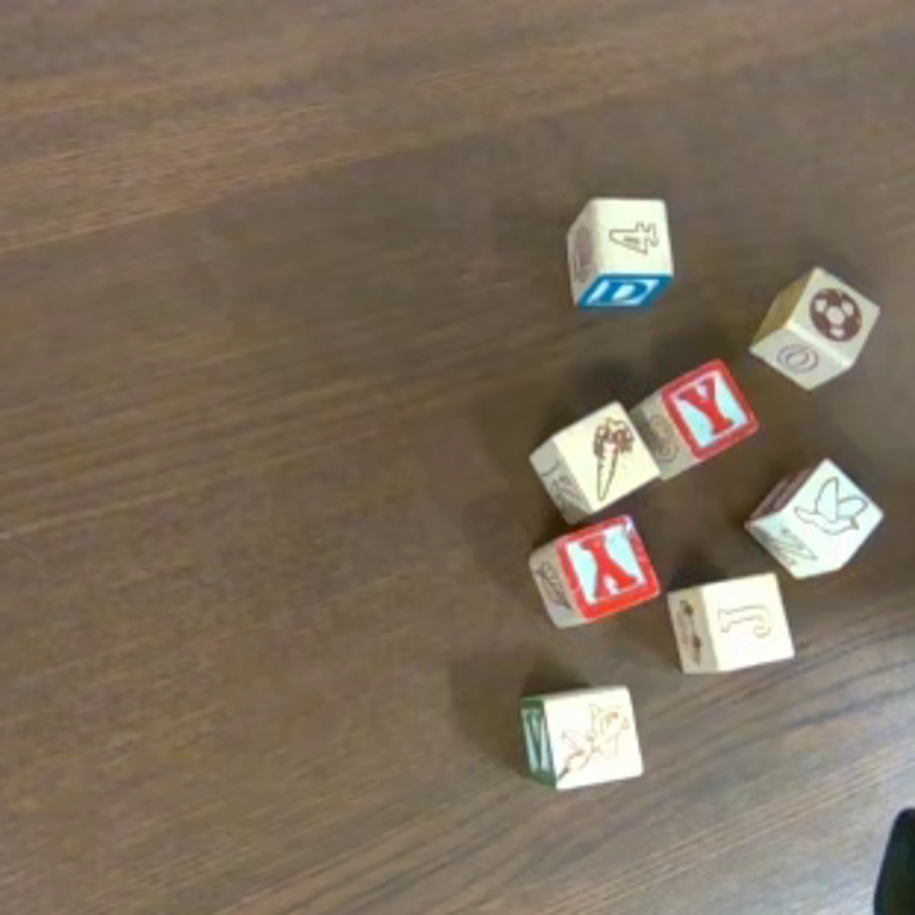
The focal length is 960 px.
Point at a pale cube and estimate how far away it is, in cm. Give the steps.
Location: (822, 319)
Endpoints: (774, 301), (857, 357)
Size in the image = sqrt((857 - 774)**2 + (357 - 301)**2) = 100 px
True size ~ 3.8 cm
Depth = focal length * true size / size in the image = 960 * 3.8 / 100 = 36.5 cm
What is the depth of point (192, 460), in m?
0.34
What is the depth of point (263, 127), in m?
0.38
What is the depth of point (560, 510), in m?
0.36
